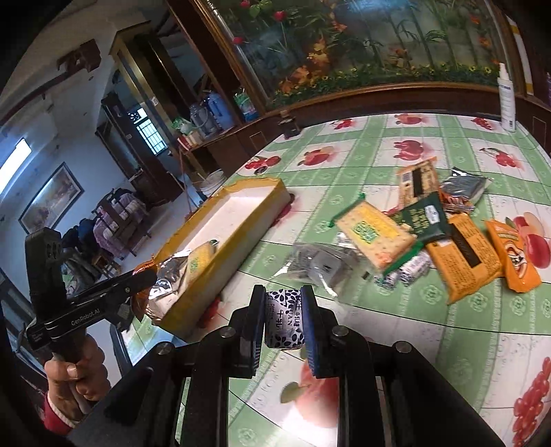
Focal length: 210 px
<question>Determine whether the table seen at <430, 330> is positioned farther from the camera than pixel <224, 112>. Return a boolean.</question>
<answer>false</answer>
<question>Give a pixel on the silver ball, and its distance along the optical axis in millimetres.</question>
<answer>There isn't a silver ball in this view.</answer>
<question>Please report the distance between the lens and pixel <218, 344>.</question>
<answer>Around 66mm.</answer>
